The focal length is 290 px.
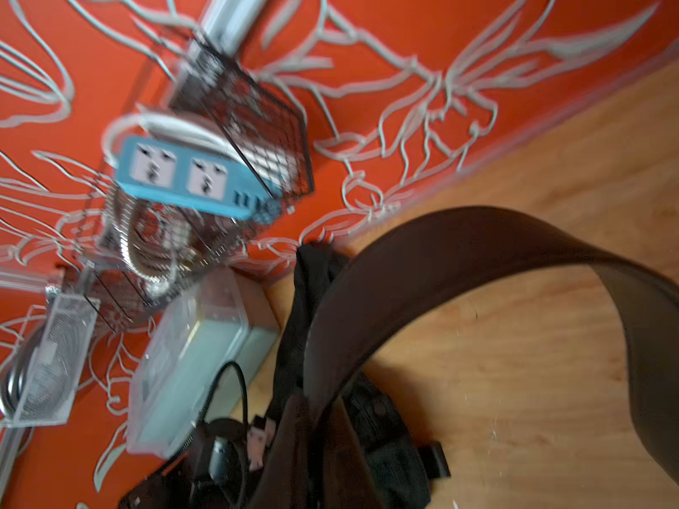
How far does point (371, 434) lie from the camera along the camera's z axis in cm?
41.1

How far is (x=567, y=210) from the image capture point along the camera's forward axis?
0.377 m

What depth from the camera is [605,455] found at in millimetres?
302

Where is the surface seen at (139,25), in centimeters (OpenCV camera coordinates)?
(-21.1, -22.5, 27.9)

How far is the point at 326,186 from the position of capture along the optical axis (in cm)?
52.8

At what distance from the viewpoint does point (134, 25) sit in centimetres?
27.8

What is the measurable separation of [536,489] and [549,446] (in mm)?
44

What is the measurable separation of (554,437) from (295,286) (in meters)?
0.489

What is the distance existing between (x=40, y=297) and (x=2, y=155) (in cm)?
48.5

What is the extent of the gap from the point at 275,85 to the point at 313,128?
8.2 cm

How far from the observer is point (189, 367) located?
0.595 metres

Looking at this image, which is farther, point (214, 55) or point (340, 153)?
point (340, 153)

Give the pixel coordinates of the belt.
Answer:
[488, 238]

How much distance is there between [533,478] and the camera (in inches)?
13.07

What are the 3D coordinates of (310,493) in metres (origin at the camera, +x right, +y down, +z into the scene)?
(-0.007, 0.053, 0.068)

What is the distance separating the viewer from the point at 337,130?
43.3 centimetres

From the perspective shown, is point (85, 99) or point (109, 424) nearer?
point (85, 99)

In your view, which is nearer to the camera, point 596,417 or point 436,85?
point 596,417
